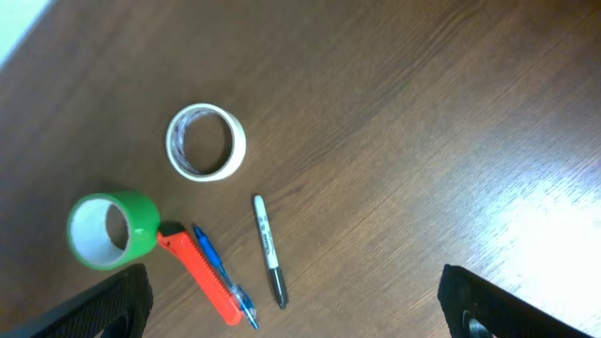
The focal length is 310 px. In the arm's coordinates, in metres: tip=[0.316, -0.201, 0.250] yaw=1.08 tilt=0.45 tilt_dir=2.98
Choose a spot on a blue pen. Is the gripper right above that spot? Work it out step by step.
Blue pen: at (247, 306)
Where the gripper would land: (333, 197)
Error right in the picture: about -0.103 m
Error up in the picture: about -0.134 m
Picture right, in the arm's axes = (cos(yaw), sin(yaw)) = (cos(1.08), sin(1.08)) = (0.471, 0.882)
Picture up, in the arm's axes = (-sin(yaw), cos(yaw)) = (-0.882, 0.471)
Move = error right * picture right + error up * picture up = -0.103 * (0.471, 0.882) + (-0.134) * (-0.882, 0.471) = (0.070, -0.154) m
Target = tip + move = (0.316, -0.201) + (0.070, -0.154) = (0.386, -0.355) m
Length of the move = sqrt(0.070^2 + (-0.154)^2) = 0.169 m
Lined up (within 0.02 m)? 0.169 >= 0.02, so no
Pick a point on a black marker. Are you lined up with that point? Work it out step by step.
Black marker: at (278, 284)
Where the gripper would land: (333, 197)
Error right in the picture: about -0.064 m
Error up in the picture: about -0.103 m
Picture right, in the arm's axes = (cos(yaw), sin(yaw)) = (cos(1.08), sin(1.08)) = (0.471, 0.882)
Picture up, in the arm's axes = (-sin(yaw), cos(yaw)) = (-0.882, 0.471)
Move = error right * picture right + error up * picture up = -0.064 * (0.471, 0.882) + (-0.103) * (-0.882, 0.471) = (0.061, -0.105) m
Target = tip + move = (0.316, -0.201) + (0.061, -0.105) = (0.377, -0.306) m
Length of the move = sqrt(0.061^2 + (-0.105)^2) = 0.121 m
Lined up (within 0.02 m)? 0.121 >= 0.02, so no
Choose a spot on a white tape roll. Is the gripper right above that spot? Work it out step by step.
White tape roll: at (197, 111)
Where the gripper would land: (333, 197)
Error right in the picture: about -0.163 m
Error up in the picture: about 0.101 m
Picture right, in the arm's axes = (cos(yaw), sin(yaw)) = (cos(1.08), sin(1.08)) = (0.471, 0.882)
Picture up, in the arm's axes = (-sin(yaw), cos(yaw)) = (-0.882, 0.471)
Move = error right * picture right + error up * picture up = -0.163 * (0.471, 0.882) + 0.101 * (-0.882, 0.471) = (-0.166, -0.096) m
Target = tip + move = (0.316, -0.201) + (-0.166, -0.096) = (0.150, -0.297) m
Length of the move = sqrt((-0.166)^2 + (-0.096)^2) = 0.192 m
Lined up (within 0.02 m)? 0.192 >= 0.02, so no
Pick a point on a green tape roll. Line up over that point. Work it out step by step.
Green tape roll: at (100, 256)
Where the gripper would land: (333, 197)
Error right in the picture: about -0.280 m
Error up in the picture: about -0.077 m
Picture right, in the arm's axes = (cos(yaw), sin(yaw)) = (cos(1.08), sin(1.08)) = (0.471, 0.882)
Picture up, in the arm's axes = (-sin(yaw), cos(yaw)) = (-0.882, 0.471)
Move = error right * picture right + error up * picture up = -0.280 * (0.471, 0.882) + (-0.077) * (-0.882, 0.471) = (-0.064, -0.283) m
Target = tip + move = (0.316, -0.201) + (-0.064, -0.283) = (0.252, -0.484) m
Length of the move = sqrt((-0.064)^2 + (-0.283)^2) = 0.290 m
Already lined up (within 0.02 m)? 0.290 >= 0.02, so no
